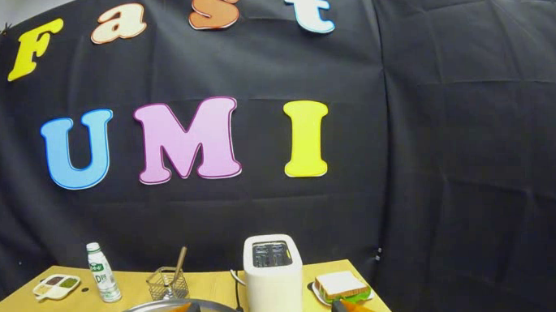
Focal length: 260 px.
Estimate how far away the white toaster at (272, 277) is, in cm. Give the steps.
Physical size: about 12.4 cm
Endpoints: (244, 280), (303, 275)
Size in the image = sqrt((303 - 244)^2 + (280 - 275)^2) = 59 px
Depth = focal length * physical size / size in the image = 260 * 12.4 / 59 = 54.6 cm
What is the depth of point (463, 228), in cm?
69.0
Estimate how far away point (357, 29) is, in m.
0.917
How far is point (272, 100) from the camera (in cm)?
90.8
